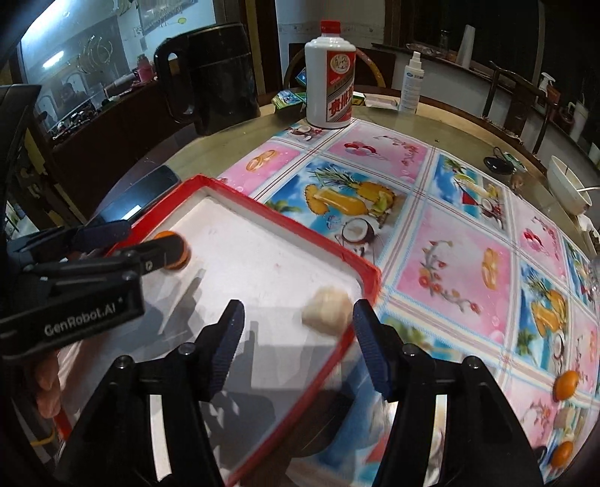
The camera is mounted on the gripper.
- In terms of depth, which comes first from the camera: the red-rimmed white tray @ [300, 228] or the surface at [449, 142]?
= red-rimmed white tray @ [300, 228]
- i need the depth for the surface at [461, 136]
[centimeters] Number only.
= 35.6
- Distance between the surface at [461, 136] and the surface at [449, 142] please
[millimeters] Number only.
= 80
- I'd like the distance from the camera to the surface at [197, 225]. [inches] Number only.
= 8.4
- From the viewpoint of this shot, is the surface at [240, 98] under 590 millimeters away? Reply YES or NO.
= YES
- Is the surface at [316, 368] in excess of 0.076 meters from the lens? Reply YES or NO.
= YES
